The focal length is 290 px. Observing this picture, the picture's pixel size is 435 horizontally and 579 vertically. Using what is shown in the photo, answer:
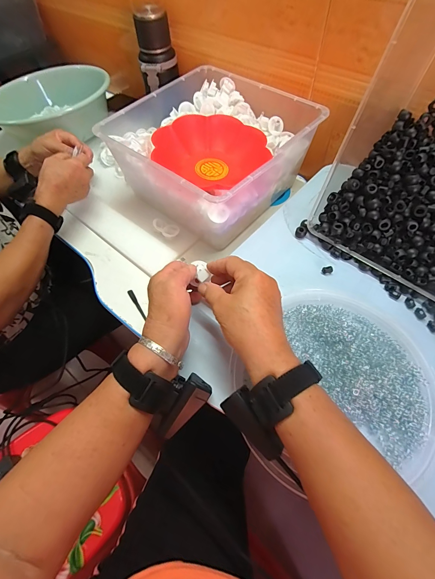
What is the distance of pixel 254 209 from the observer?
1.769ft

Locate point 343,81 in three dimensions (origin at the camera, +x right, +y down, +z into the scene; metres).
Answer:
(0.208, -0.343, 0.473)

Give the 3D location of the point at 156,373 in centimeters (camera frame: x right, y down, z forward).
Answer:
(-6.1, 8.4, 28.7)

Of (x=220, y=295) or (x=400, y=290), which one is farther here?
(x=400, y=290)

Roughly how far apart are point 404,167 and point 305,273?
202 millimetres

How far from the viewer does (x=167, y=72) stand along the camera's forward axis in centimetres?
62.1

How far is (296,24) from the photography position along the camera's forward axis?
0.457 metres

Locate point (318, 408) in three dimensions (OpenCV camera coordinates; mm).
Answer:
(84, 98, 237)

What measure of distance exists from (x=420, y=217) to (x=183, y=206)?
0.355 m

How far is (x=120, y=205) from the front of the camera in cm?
61.7

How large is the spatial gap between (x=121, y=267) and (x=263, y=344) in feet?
1.205

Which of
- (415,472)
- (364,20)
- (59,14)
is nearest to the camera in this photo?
(415,472)

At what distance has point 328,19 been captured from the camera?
1.405 ft

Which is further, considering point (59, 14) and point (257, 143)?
point (59, 14)

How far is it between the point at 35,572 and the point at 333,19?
72.6 cm

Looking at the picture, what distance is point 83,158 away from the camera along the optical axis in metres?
0.528

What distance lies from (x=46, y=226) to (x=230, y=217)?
1.017 ft

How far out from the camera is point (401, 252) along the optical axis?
1.284 feet

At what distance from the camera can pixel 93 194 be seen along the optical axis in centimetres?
62.6

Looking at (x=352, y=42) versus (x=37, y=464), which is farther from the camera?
(x=352, y=42)

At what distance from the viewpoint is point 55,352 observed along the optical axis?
23.99 inches

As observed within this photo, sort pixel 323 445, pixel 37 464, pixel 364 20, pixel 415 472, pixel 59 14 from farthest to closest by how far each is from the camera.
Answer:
pixel 59 14 → pixel 364 20 → pixel 415 472 → pixel 37 464 → pixel 323 445

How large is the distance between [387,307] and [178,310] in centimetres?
29.2
